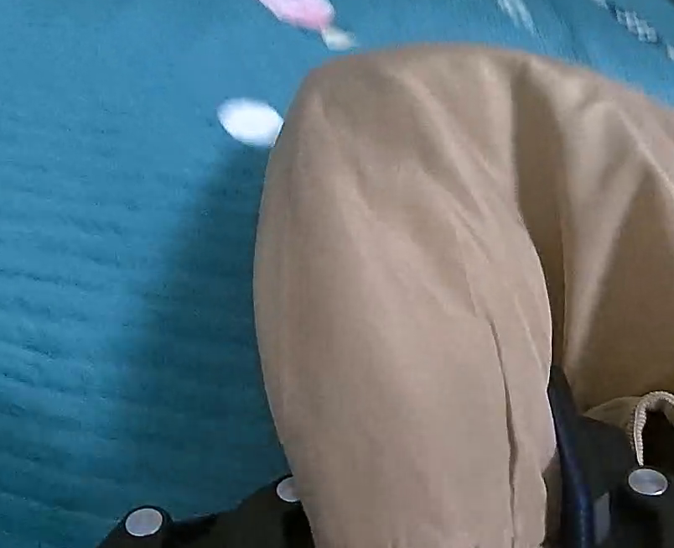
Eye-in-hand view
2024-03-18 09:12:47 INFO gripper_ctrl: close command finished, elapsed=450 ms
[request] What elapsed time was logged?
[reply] The logged elapsed time was 450 ms.
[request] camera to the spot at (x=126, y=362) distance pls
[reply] about 9.2in
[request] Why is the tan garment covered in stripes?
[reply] The tan garment isn't striped; it is a plain colour.
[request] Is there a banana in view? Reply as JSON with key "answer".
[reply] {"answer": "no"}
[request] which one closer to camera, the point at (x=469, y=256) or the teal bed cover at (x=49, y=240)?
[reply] the point at (x=469, y=256)
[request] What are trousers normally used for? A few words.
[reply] Covering the legs
